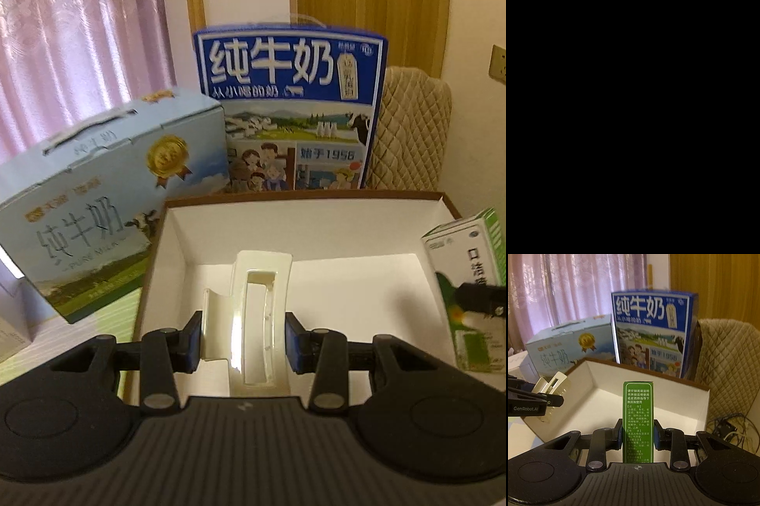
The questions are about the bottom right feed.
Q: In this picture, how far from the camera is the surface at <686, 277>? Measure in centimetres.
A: approx. 34.7cm
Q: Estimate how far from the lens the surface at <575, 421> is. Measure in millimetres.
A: approx. 367mm
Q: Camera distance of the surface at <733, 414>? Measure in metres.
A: approx. 0.626m
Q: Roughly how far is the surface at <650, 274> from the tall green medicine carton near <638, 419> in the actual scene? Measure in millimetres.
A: approx. 766mm
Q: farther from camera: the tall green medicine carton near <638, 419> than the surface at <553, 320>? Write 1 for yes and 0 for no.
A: 0
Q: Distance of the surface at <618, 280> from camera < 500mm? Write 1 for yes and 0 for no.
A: 0
